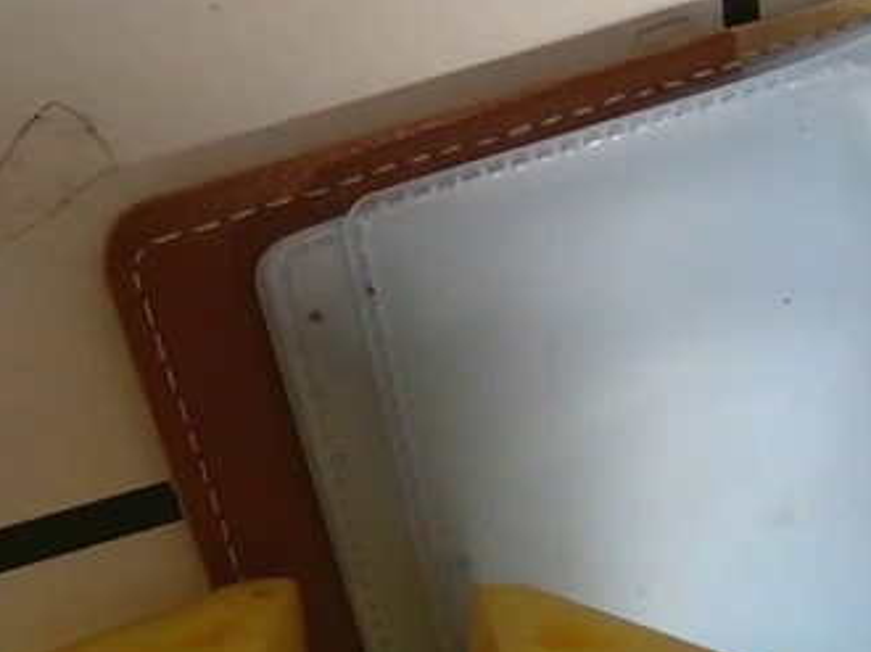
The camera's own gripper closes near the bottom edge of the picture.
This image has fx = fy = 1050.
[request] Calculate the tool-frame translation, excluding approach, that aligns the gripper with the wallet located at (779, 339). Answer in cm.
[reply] To line the gripper up with the wallet located at (779, 339) in its own frame, it should move 3.7 centimetres right and 2.1 centimetres up.
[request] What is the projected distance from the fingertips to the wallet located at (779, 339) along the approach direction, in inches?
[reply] The along-axis distance from the fingertips to the wallet located at (779, 339) works out to 0.6 inches.
